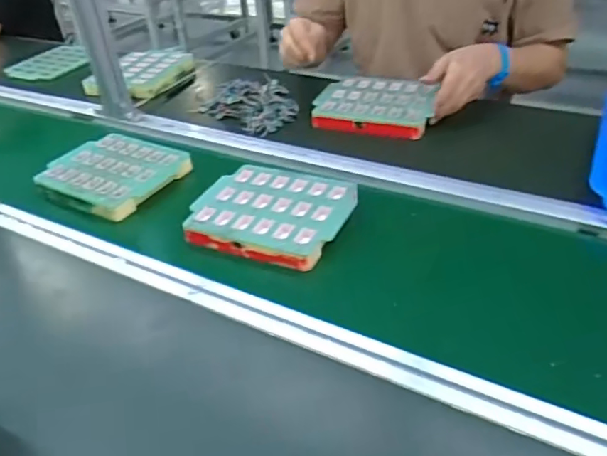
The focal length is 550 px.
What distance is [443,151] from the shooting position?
1221 mm

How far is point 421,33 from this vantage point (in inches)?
44.84

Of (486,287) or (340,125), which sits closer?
(486,287)

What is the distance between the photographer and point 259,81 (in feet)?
3.75

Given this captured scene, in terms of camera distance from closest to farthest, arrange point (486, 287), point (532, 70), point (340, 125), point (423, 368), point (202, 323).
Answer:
point (423, 368)
point (202, 323)
point (486, 287)
point (340, 125)
point (532, 70)

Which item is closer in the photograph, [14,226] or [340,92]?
[14,226]

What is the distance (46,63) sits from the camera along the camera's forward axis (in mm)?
1436

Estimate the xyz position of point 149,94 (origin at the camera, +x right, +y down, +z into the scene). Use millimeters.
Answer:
(-336, -290, 1204)

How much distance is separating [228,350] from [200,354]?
0.109ft

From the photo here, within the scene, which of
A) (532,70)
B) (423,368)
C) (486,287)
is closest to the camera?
(423,368)

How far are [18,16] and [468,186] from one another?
1.86 m

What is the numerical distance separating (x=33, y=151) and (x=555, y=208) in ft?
5.01

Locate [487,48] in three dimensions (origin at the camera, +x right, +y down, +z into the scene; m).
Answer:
(0.332, -0.324, 1.001)

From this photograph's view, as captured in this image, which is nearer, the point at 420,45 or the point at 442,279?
the point at 442,279

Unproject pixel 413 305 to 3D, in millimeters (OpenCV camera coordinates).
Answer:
(167, 118, 847)

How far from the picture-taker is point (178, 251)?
817mm

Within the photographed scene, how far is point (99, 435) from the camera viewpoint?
1.928 ft

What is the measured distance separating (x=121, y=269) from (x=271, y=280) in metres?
0.21

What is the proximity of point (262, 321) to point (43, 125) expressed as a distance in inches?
58.55

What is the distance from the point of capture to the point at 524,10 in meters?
1.11

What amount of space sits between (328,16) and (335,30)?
3.3cm

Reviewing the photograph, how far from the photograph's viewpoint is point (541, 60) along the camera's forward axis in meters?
1.12

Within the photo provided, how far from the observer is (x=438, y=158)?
48.14 inches
